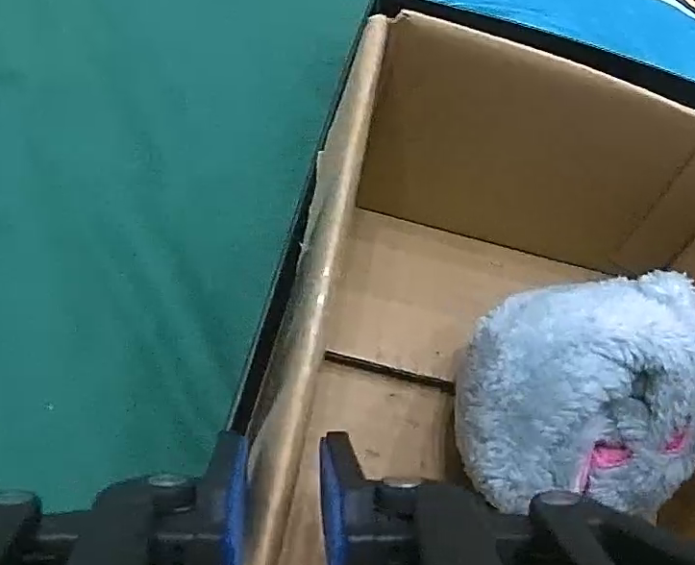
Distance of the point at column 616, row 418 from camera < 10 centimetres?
no

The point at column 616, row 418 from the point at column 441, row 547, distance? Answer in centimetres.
12.5 centimetres

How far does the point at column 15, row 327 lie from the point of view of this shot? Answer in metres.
0.244 metres

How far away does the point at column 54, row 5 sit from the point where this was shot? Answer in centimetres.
34.2 centimetres

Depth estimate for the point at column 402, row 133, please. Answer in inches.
9.5 inches

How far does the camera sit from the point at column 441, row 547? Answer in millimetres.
84 millimetres

